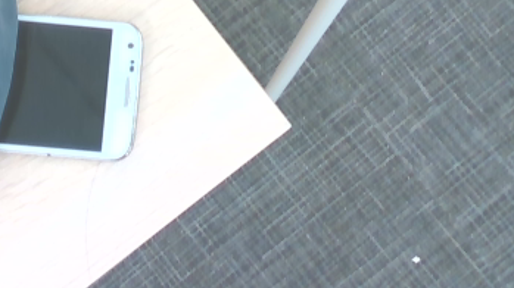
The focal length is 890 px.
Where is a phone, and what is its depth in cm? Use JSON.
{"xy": [72, 99], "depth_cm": 42.8}
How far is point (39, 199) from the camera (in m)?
0.43
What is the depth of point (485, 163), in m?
1.19
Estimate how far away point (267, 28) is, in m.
1.23
